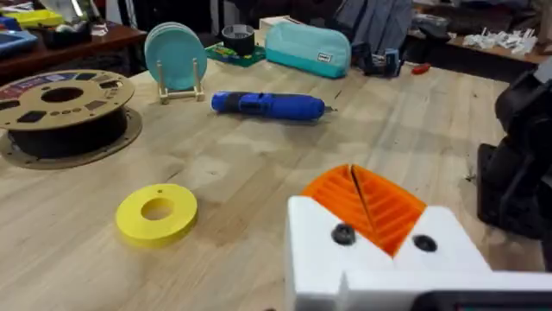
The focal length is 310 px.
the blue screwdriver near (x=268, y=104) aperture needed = 4 cm.
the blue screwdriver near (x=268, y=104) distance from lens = 56 cm.
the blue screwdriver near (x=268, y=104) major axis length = 21 cm.
